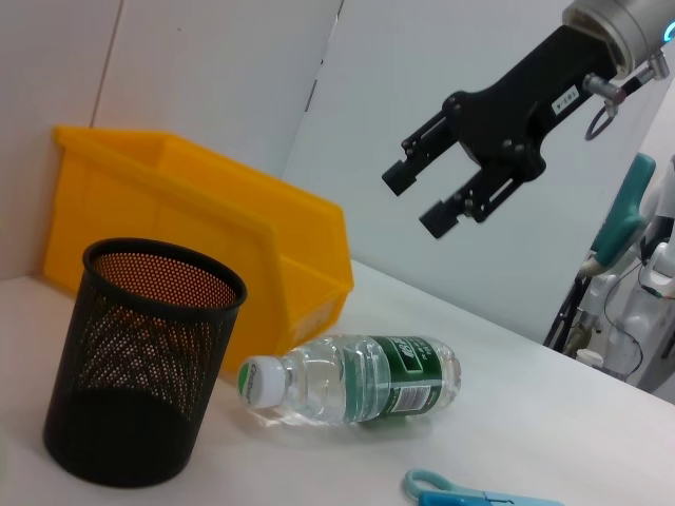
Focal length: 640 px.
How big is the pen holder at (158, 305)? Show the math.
Physical size ≈ 12.9 cm
Edges: (116, 485), (171, 244)
Apparent size = √((171 − 116)² + (485 − 244)²) = 247 px
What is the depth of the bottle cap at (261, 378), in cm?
37.6
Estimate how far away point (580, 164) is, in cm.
76.1
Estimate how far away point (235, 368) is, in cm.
45.6
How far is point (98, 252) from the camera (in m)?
0.329
